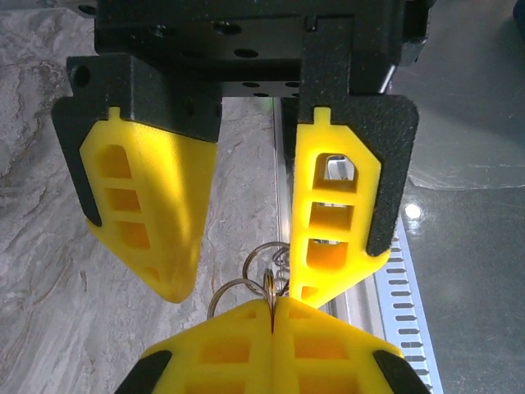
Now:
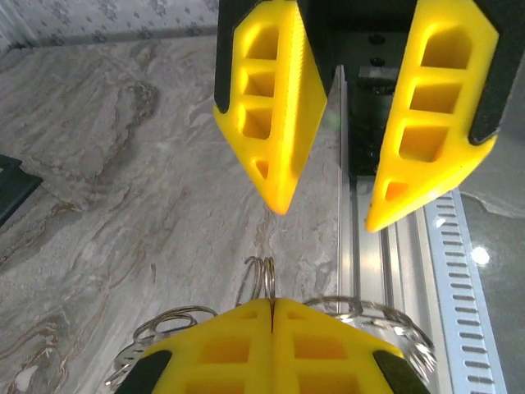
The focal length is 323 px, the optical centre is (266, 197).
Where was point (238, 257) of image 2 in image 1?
hidden
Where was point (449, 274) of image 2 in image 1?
hidden
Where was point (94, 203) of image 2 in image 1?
[4, 208]
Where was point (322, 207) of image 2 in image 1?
[260, 193]
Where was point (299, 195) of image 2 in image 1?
[236, 182]
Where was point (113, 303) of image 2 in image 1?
[40, 320]
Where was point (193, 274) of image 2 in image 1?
[128, 277]
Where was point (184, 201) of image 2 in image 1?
hidden
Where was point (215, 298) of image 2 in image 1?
[155, 300]
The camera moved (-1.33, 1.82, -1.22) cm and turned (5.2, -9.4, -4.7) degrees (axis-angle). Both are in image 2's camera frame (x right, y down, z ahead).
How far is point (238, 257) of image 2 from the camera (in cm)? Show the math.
Match in image 1: hidden, so can't triangulate
Depth ~ 34.5 cm
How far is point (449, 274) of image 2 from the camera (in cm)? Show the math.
Match in image 1: hidden, so can't triangulate
Depth ~ 30.5 cm
